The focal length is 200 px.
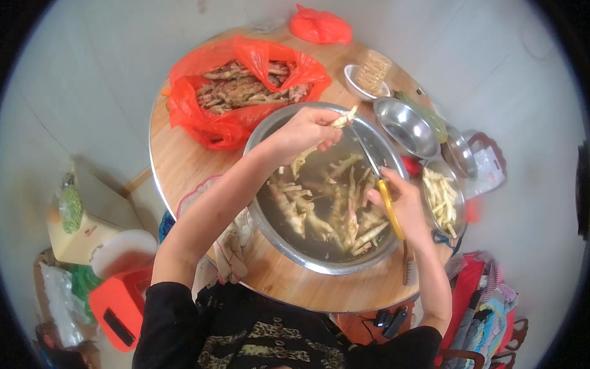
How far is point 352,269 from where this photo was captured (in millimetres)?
307

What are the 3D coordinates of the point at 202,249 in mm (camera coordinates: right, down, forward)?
(-139, 97, 261)

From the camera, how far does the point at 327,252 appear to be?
33.9cm

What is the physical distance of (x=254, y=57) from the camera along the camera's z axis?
37.6 cm

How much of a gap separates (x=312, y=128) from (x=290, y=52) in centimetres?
29.1

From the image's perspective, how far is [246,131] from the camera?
40.5 cm

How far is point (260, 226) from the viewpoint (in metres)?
0.304

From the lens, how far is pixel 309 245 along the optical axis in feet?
1.116

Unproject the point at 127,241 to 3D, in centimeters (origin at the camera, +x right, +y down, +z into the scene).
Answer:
(-63.2, 21.2, 51.8)

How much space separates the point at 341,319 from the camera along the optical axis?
0.639m

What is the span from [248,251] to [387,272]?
1.145 ft

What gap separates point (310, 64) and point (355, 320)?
90.4 cm

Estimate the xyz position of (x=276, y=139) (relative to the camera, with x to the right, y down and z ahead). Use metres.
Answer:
(-0.026, -0.064, 0.273)

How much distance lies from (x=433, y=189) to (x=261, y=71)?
57.4 centimetres

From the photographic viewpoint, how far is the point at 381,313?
2.182ft

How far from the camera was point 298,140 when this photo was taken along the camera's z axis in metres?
0.273

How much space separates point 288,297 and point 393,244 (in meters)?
0.242

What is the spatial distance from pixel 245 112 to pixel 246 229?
24.9cm
